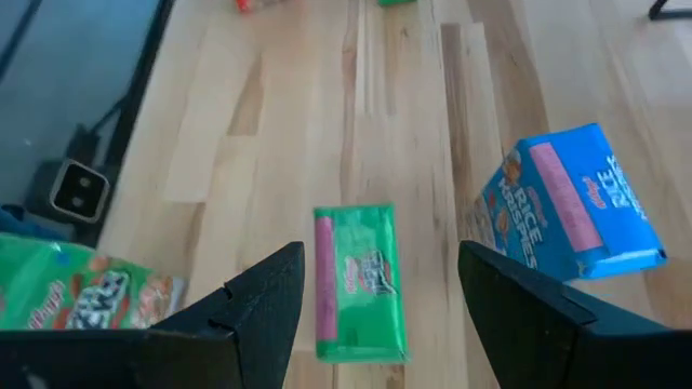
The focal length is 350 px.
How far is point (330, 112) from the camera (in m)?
0.34
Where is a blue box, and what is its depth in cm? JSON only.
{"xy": [558, 215], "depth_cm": 16.1}
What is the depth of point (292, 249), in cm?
10.0
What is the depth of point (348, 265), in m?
0.16
